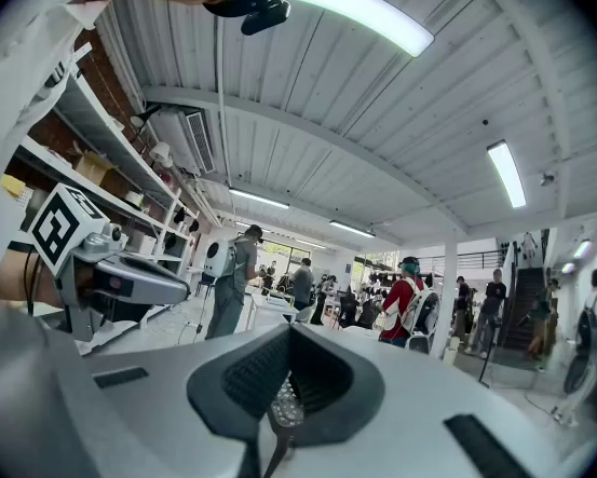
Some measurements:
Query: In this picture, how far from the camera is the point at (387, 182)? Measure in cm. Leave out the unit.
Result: 230.5
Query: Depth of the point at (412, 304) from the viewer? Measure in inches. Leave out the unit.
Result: 51.4
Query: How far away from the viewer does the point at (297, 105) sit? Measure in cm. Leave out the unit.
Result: 144.8
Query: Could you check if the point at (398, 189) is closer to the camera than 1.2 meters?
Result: No
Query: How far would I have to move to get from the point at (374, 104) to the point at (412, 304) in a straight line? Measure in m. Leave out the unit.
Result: 1.943
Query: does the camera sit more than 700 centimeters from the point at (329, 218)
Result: No
